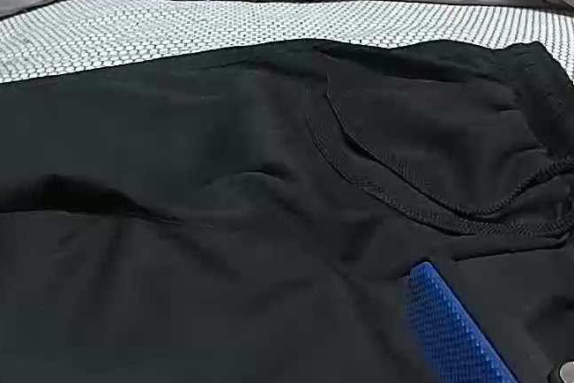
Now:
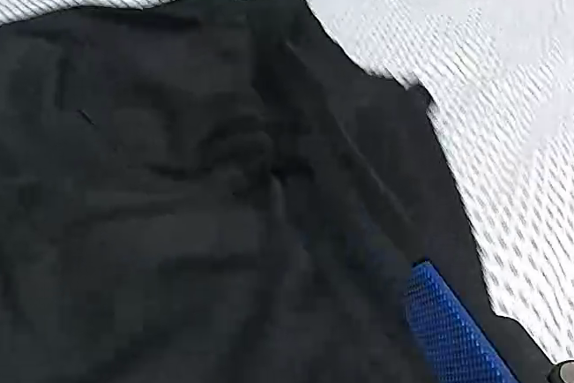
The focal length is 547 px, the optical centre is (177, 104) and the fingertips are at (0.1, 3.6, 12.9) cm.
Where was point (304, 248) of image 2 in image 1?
out of view
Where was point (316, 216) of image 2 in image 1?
out of view
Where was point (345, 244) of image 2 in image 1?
out of view
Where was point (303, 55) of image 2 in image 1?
[573, 111]
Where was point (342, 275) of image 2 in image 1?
out of view
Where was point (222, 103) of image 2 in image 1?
[514, 151]
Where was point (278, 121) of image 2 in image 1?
out of view
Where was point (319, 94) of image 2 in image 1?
out of view
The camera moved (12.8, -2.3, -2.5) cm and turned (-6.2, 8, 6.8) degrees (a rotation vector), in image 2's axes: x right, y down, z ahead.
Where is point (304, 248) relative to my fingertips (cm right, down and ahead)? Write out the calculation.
In image 1: out of view, so can't triangulate
Depth ≈ 21.2 cm
Right of the camera ≈ 5.2 cm
Down from the camera ≈ 5.8 cm
From the fingertips = (right, down, depth) - fingertips = (5.2, 5.8, 21.2) - (0.1, 3.6, 12.9) = (5.1, 2.2, 8.3) cm
If I closed now, would that point be between the fingertips? no
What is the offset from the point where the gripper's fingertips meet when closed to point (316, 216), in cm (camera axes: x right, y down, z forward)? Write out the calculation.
In image 1: out of view, so can't triangulate
Depth ≈ 22.0 cm
Right of the camera ≈ 5.8 cm
Down from the camera ≈ 4.7 cm
From the fingertips = (right, down, depth) - fingertips = (5.8, 4.7, 22.0) - (0.1, 3.6, 12.9) = (5.7, 1.1, 9.1) cm
If I closed now, would that point be between the fingertips? no
